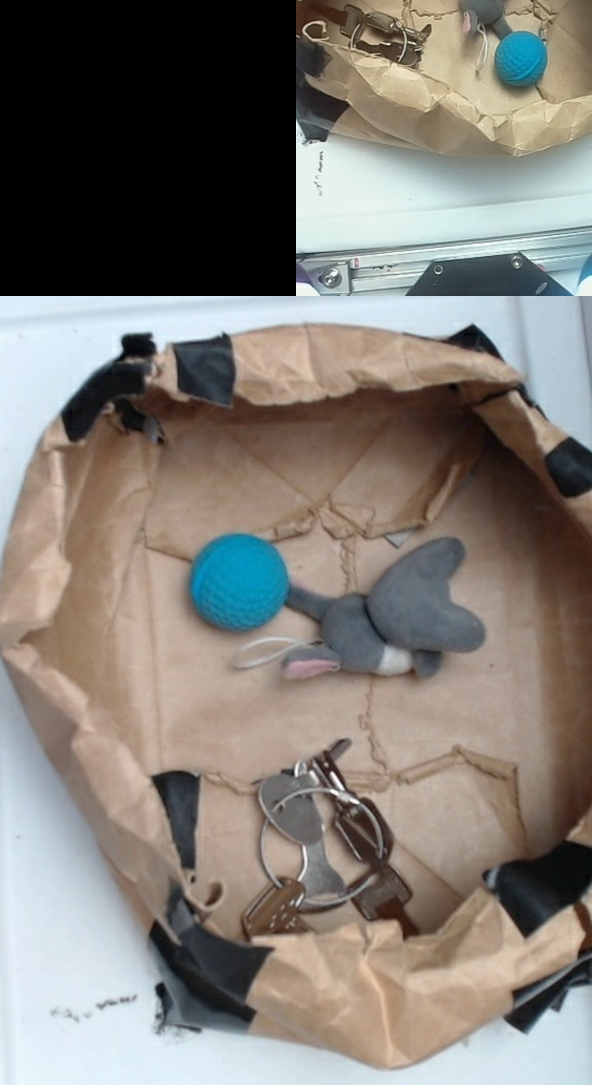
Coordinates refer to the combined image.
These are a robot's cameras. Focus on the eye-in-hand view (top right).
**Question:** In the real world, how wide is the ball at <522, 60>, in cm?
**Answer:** 4.0 cm

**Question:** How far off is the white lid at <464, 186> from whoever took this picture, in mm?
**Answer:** 288 mm

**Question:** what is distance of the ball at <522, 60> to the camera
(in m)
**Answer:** 0.259 m

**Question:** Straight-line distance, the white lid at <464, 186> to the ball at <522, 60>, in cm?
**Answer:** 10.9 cm

